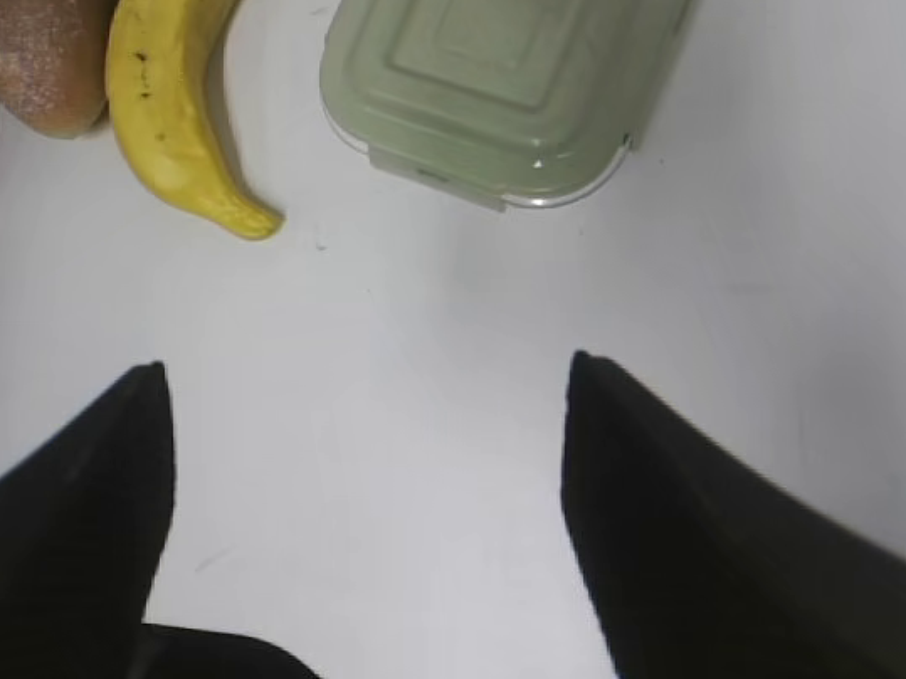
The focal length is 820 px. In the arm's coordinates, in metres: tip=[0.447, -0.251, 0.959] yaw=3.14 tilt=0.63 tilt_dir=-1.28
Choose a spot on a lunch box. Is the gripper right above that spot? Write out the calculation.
Lunch box: pixel (530, 24)
Spot straight below the gripper: (460, 401)
Offset right in the image ~ 0.030 m
Offset up in the image ~ 0.114 m
Image right, in the arm's axes = (cos(yaw), sin(yaw)) = (cos(3.14), sin(3.14)) = (-1.000, 0.002)
Image up, in the arm's axes = (-sin(yaw), cos(yaw)) = (-0.002, -1.000)
Move = offset right * image right + offset up * image up = 0.030 * (-1.000, 0.002) + 0.114 * (-0.002, -1.000) = (-0.030, -0.114) m
Goal = tip + move = (0.447, -0.251) + (-0.030, -0.114) = (0.417, -0.365) m
Distance to move = sqrt((-0.030)**2 + (-0.114)**2) = 0.118 m
Lined up (within 0.02 m)? 0.118 >= 0.02, so no
